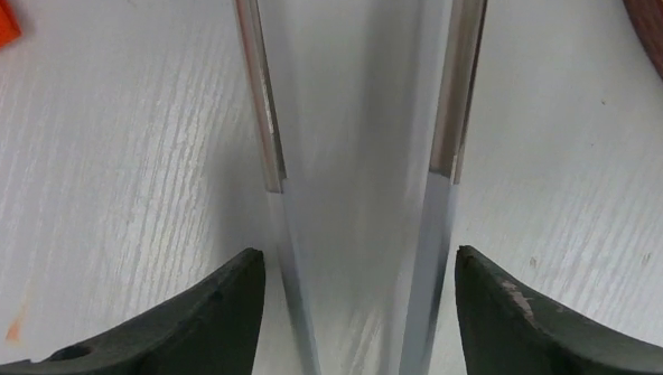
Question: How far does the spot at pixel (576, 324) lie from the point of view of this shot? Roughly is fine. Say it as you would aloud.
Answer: eight centimetres

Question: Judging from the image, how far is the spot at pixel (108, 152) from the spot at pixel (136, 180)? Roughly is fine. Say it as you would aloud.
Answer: one centimetre

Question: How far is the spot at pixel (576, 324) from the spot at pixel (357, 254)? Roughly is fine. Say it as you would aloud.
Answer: eight centimetres

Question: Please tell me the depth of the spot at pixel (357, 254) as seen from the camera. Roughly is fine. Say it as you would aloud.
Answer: sixteen centimetres

